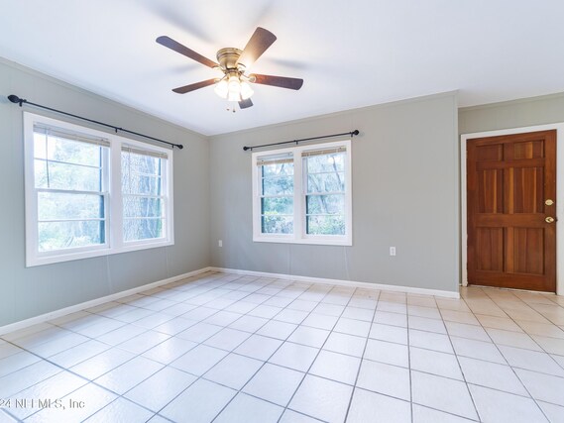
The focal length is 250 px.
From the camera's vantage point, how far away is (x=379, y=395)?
155 cm

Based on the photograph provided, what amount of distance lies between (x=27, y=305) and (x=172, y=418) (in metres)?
2.23

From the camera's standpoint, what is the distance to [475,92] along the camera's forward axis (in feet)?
9.94

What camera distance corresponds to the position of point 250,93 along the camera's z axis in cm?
236

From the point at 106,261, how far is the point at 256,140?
2754 millimetres

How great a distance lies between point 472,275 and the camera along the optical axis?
351cm

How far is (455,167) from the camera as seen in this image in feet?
9.87

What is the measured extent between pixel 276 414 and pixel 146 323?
1.77 m

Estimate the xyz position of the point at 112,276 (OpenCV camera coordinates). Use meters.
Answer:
(-2.13, 0.82, 3.31)

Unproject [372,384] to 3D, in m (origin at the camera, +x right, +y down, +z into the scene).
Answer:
(0.60, 1.14, 1.64)

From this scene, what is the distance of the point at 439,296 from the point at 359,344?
5.42ft

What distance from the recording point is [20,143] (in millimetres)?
2590

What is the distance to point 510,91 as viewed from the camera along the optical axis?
2.99 meters

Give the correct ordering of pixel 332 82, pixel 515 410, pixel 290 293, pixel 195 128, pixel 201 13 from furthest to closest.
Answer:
pixel 195 128 > pixel 290 293 > pixel 332 82 > pixel 201 13 > pixel 515 410

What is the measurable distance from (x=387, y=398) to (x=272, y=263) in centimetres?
285

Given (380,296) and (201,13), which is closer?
(201,13)

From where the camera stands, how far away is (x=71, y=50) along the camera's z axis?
7.75ft

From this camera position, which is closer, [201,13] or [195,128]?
[201,13]

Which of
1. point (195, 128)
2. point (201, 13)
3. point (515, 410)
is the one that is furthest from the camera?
point (195, 128)

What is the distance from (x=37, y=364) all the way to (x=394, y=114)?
4361 mm

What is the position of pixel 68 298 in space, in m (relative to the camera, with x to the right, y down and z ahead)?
(-2.34, 0.96, 2.91)

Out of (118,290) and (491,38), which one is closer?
(491,38)

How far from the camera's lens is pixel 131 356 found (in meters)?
2.06
